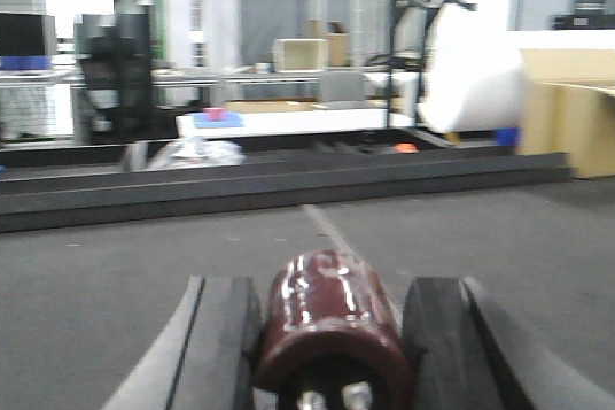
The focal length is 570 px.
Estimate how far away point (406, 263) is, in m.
0.982
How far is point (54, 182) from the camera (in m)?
1.323
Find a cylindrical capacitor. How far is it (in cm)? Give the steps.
Position in the image: (335, 369)
Edge pixels: (261, 354), (403, 354)
Size in the image = 403 - 261 = 142 px
True size ≈ 2.4 cm
Distance from the camera = focal length × true size / size in the image = 570 × 2.4 / 142 = 9.6 cm
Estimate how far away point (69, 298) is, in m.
0.856
